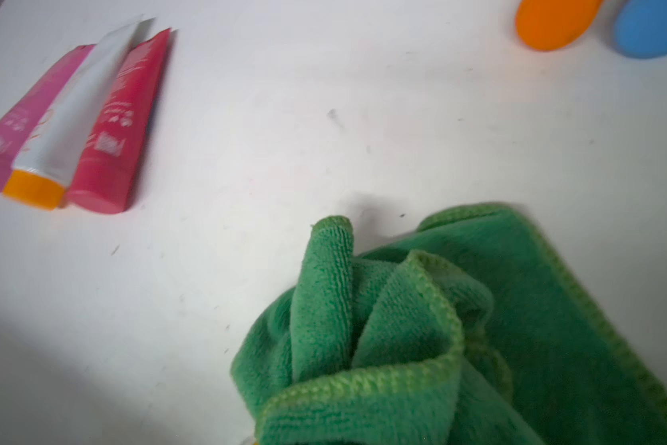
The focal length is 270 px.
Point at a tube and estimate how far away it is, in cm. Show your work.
Location: (104, 175)
Opposite edges: (92, 211), (157, 34)
Size in the image = √((157 − 92)² + (211 − 34)²) = 189 px
Actual size ≈ 11.8 cm
Distance = focal length × actual size / size in the image = 270 × 11.8 / 189 = 16.9 cm
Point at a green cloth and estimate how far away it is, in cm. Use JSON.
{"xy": [506, 382], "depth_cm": 7.8}
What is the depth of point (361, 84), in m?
0.128
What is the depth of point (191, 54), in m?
0.167
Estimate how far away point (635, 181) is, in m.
0.091
